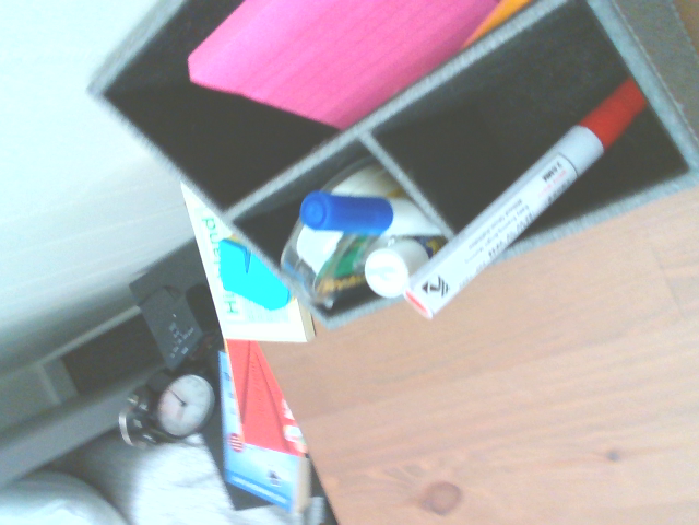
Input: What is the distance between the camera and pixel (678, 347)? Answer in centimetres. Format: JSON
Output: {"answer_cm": 27.8}
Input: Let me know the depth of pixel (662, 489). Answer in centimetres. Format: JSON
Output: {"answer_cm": 30.6}
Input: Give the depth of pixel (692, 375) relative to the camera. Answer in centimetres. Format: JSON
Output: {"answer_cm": 28.0}
